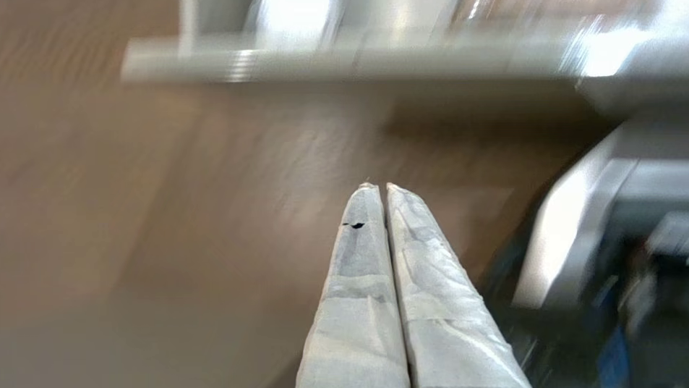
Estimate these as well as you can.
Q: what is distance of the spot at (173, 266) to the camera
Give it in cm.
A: 110.6
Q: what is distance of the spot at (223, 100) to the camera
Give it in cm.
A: 107.3
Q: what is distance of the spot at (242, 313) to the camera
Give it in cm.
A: 105.5
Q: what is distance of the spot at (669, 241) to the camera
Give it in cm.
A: 66.1
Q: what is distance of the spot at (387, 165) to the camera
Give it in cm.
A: 98.9
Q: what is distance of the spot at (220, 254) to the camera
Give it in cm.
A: 107.8
